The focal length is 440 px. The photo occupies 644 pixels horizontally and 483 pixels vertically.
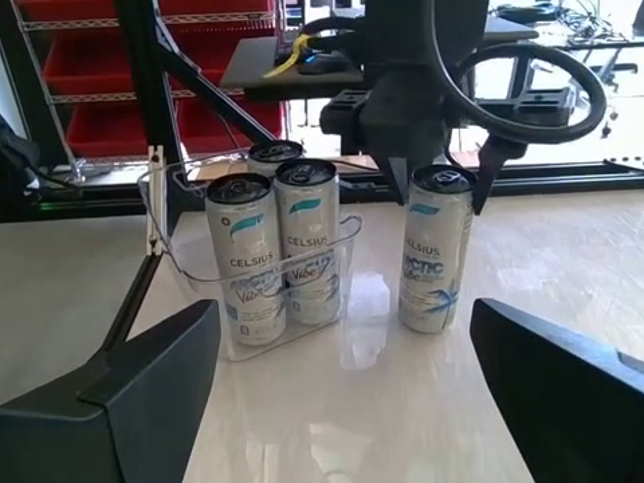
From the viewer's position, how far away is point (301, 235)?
37.1 centimetres

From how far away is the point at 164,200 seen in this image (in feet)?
1.943

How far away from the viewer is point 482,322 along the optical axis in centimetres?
10.3

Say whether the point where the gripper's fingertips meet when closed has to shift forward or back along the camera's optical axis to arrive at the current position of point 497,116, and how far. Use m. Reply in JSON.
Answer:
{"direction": "forward", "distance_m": 0.191}

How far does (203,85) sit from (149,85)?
69mm

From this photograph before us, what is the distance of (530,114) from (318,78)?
921 mm

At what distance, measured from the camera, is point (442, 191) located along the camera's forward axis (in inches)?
13.77

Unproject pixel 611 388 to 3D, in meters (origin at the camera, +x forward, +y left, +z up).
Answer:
(0.065, -0.043, -0.022)

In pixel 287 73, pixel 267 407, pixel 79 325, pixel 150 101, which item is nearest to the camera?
pixel 267 407

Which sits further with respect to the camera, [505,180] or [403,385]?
[505,180]

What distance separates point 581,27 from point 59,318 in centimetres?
277.5

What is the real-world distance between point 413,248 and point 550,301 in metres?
0.189

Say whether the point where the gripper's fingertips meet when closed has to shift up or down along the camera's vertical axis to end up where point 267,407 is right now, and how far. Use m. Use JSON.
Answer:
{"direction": "down", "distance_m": 0.124}

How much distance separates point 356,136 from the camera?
0.348 meters

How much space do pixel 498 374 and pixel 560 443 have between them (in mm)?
20

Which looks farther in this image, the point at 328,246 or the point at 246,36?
the point at 246,36

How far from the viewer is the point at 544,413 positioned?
0.263 feet

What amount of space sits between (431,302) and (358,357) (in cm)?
8.7

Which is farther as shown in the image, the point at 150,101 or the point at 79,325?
the point at 79,325

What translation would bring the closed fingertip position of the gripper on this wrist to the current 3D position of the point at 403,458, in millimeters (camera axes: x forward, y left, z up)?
(223, -54, -146)

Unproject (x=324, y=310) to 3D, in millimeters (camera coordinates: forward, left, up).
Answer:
(430, -2, -68)

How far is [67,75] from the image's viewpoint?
2.234 metres

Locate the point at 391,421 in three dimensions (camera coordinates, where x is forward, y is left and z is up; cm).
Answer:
(35.8, -5.7, -14.8)

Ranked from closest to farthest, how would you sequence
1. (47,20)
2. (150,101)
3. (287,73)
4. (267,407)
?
(267,407) → (150,101) → (287,73) → (47,20)

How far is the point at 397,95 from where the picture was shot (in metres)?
0.308

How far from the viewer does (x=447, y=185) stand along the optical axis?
1.171 feet

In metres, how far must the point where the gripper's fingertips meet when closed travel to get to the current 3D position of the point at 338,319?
0.353
